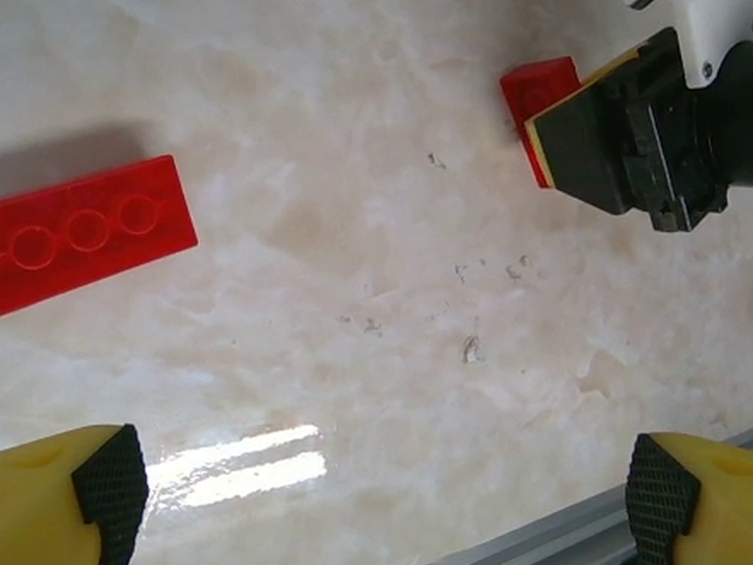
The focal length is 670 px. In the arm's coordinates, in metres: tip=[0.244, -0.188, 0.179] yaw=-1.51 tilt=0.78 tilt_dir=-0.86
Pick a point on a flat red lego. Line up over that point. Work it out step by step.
Flat red lego: at (79, 234)
Spot straight below the gripper: (77, 312)
Offset right in the picture ≈ -0.005 m
Offset up in the picture ≈ 0.027 m
Picture right, in the arm's axes = (cos(yaw), sin(yaw)) = (cos(-1.51), sin(-1.51)) = (0.061, -0.998)
Picture up, in the arm's axes = (-sin(yaw), cos(yaw)) = (0.998, 0.061)
Move = offset right · picture right + offset up · picture up = -0.005 · (0.061, -0.998) + 0.027 · (0.998, 0.061) = (0.027, 0.007) m
Goal = tip + move = (0.244, -0.188) + (0.027, 0.007) = (0.271, -0.181) m
Length of the move = √(0.027² + 0.007²) = 0.028 m
Lined up to begin with (within 0.02 m)? 0.028 ≥ 0.02, so no
